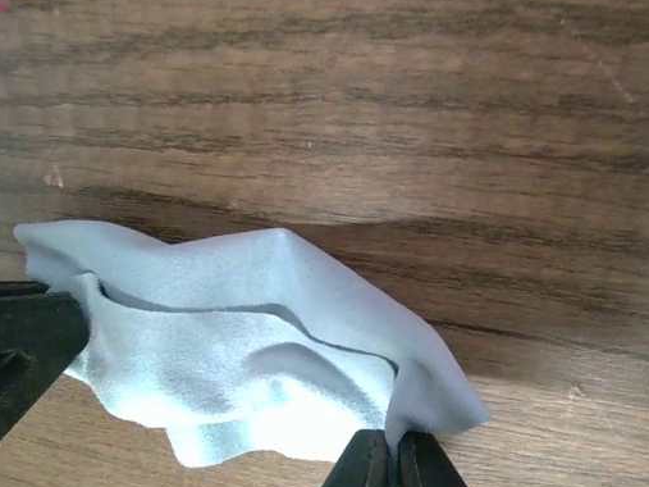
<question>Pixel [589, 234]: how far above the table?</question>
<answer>approximately 0.0 inches</answer>
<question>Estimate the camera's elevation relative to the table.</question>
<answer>approximately 3.9 inches</answer>
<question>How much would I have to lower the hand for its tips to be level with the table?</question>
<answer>approximately 1.0 inches</answer>
